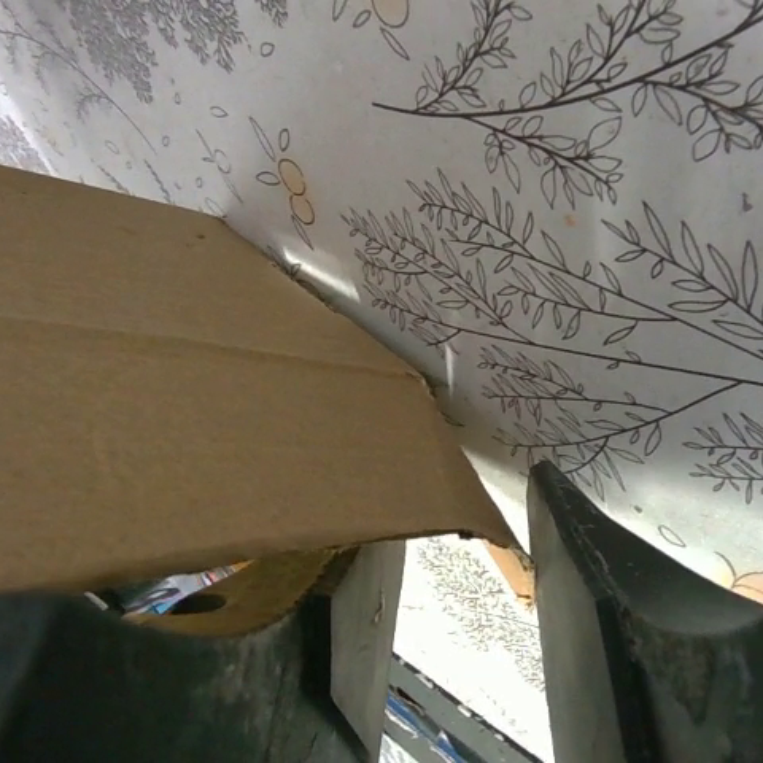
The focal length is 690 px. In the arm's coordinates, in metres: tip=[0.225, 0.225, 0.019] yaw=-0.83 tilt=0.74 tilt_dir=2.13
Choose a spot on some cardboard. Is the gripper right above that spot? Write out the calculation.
Cardboard: at (96, 414)
Where the gripper would land: (467, 473)
Offset right in the picture: about -0.023 m
Offset up in the picture: about 0.044 m
Picture right, in the arm's axes = (cos(yaw), sin(yaw)) = (cos(-0.83), sin(-0.83)) = (0.675, -0.738)
Picture up, in the arm's axes = (-sin(yaw), cos(yaw)) = (0.738, 0.675)
Move = offset right * picture right + offset up * picture up = -0.023 * (0.675, -0.738) + 0.044 * (0.738, 0.675) = (0.017, 0.047) m
New position = tip + move = (0.225, 0.225) + (0.017, 0.047) = (0.242, 0.272) m
Distance to move = sqrt(0.017^2 + 0.047^2) = 0.050 m
Lined up (within 0.02 m)? 0.050 >= 0.02, so no
